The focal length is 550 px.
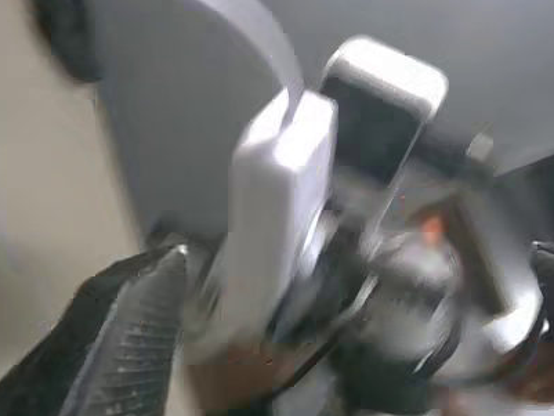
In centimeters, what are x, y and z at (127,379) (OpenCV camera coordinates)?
(-1.9, 2.3, 7.3)

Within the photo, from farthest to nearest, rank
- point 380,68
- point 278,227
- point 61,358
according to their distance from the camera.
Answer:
point 380,68, point 278,227, point 61,358

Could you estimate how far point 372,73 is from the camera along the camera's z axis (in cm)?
19.4

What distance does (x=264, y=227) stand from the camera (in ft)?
0.389

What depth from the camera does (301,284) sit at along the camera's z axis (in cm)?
18.0

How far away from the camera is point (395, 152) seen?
205mm

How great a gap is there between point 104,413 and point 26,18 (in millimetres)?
584

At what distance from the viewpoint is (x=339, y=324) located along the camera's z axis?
20.4 centimetres

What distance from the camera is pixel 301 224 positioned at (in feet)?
0.409

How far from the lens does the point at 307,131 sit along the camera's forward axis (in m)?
0.112

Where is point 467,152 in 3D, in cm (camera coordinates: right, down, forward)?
(7.7, -2.2, 21.7)

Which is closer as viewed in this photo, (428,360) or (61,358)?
(61,358)

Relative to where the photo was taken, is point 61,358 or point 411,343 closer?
point 61,358

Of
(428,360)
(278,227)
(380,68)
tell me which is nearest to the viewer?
(278,227)

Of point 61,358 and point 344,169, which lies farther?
point 344,169

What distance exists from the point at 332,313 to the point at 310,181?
0.280 ft

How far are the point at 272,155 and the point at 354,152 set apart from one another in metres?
0.110

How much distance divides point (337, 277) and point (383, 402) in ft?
0.447

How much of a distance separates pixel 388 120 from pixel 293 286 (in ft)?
0.244

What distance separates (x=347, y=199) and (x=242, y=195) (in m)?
0.109

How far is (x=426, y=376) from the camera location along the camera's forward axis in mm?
290

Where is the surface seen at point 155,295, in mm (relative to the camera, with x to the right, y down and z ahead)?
(-19, 14, 87)

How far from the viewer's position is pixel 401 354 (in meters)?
0.256
